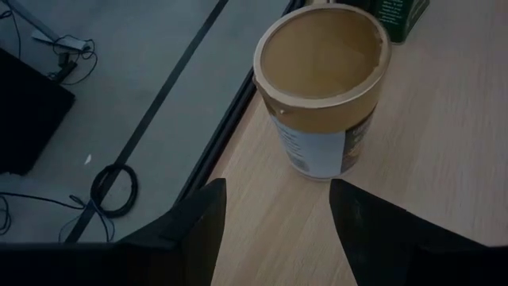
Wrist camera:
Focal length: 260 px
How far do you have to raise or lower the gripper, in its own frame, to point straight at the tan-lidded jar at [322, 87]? Up: 1.5 inches
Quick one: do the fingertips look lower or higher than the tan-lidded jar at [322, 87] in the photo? Lower
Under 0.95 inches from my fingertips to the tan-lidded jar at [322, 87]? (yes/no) No
